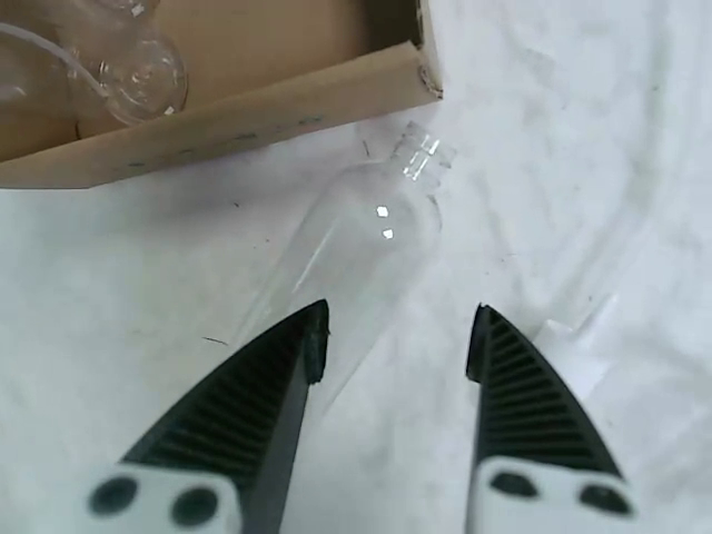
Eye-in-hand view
- What's the camera's distance to the surface at (549, 376)?
[A] 10.7cm [B] 18.8cm
- A
- Say whether the cardboard box at (224, 124) is located less than 36cm from the camera that shot this.
[A] No [B] Yes
- B
- what depth is the bottle at (356, 250) at
[A] 18.7cm [B] 26.5cm
- A
- The surface at (334, 505) is how far from the camera?
[A] 10.4cm [B] 39.1cm [C] 20.1cm [D] 76.0cm
- C
- Check whether the distance from the camera to the surface at (314, 368) exceeds 6cm.
[A] Yes [B] No
- A
- depth of the surface at (434, 514)
[A] 12.1cm [B] 19.3cm
- B
- the depth at the surface at (70, 462)?
[A] 13.0cm [B] 23.2cm [C] 7.3cm
- B
